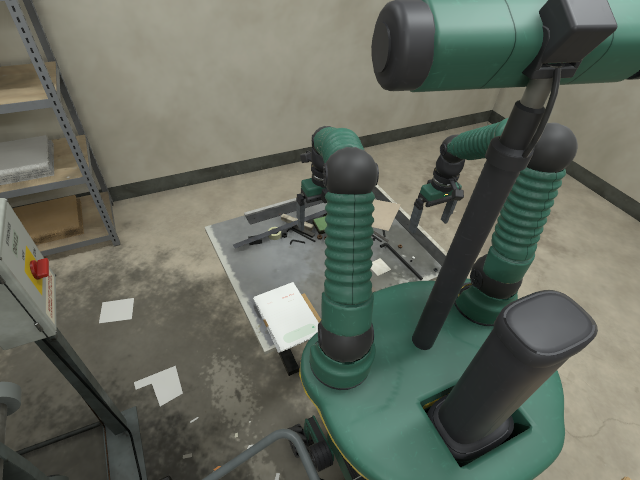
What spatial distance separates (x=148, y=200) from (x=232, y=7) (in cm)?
136.0

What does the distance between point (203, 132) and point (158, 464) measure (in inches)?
77.39

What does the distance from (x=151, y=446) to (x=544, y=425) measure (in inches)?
59.65

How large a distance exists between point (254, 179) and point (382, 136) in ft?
3.97

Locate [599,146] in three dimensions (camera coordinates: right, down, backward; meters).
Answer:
(2.152, -0.720, -3.009)

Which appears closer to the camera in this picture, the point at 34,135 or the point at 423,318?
the point at 423,318

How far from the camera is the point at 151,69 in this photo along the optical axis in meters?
2.26

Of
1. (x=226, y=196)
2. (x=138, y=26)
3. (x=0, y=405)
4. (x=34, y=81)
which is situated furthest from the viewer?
(x=226, y=196)

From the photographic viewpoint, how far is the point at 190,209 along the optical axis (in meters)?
2.70

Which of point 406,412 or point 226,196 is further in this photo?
point 226,196

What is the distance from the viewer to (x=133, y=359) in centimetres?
189.8

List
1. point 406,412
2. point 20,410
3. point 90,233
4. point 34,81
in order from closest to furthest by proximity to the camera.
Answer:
1. point 406,412
2. point 20,410
3. point 34,81
4. point 90,233

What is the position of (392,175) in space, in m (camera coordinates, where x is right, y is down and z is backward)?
(0.581, -0.516, -3.130)

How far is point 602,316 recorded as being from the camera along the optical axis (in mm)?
2254

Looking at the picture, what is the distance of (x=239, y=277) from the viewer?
140.4 cm

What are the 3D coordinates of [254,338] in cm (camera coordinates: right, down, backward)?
(-33.8, 50.9, -201.8)

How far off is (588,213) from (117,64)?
3321 mm

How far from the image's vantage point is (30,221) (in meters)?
2.30

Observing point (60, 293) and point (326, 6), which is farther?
point (326, 6)

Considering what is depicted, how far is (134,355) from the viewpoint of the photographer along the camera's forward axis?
1913 millimetres

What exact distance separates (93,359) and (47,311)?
1.04 m

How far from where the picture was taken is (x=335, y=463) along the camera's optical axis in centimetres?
162.7

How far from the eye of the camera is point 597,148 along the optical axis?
3.03m
